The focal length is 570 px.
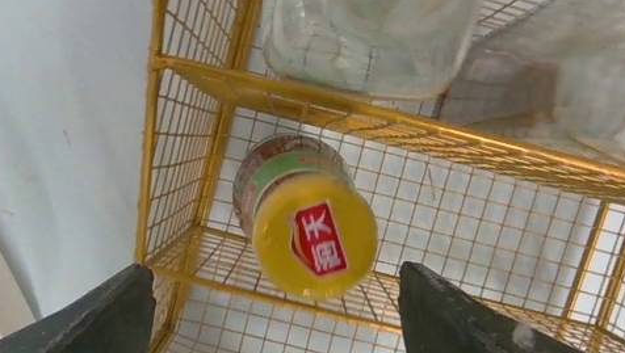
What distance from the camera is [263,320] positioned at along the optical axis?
14.95 inches

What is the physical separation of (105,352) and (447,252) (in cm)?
30.1

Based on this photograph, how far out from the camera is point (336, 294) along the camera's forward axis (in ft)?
0.494

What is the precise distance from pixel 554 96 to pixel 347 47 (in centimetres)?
8.4

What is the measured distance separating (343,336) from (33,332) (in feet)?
1.015

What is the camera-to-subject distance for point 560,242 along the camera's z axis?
0.377 metres

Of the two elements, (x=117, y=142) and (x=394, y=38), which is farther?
(x=117, y=142)

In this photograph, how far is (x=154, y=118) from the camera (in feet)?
0.592

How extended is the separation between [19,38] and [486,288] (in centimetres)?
34.8

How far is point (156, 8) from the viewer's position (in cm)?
16.0

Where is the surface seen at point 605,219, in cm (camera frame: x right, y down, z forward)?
(18.8, 2.8, 37.3)

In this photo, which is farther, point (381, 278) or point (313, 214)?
point (381, 278)

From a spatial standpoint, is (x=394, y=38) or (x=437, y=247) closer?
(x=394, y=38)

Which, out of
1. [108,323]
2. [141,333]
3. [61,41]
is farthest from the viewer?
[61,41]

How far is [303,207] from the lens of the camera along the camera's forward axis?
5.72 inches

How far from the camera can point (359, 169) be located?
36.5cm

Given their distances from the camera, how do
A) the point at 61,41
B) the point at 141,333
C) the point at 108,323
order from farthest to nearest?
the point at 61,41 → the point at 141,333 → the point at 108,323

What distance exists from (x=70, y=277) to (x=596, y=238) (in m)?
0.351

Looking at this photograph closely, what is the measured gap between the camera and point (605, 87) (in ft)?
0.516

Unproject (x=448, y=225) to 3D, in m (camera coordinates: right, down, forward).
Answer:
(0.088, 0.032, 0.373)

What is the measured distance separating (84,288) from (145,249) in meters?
0.193

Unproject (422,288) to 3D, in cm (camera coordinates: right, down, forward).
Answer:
(2.4, 2.5, 12.7)

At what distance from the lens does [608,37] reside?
0.521ft
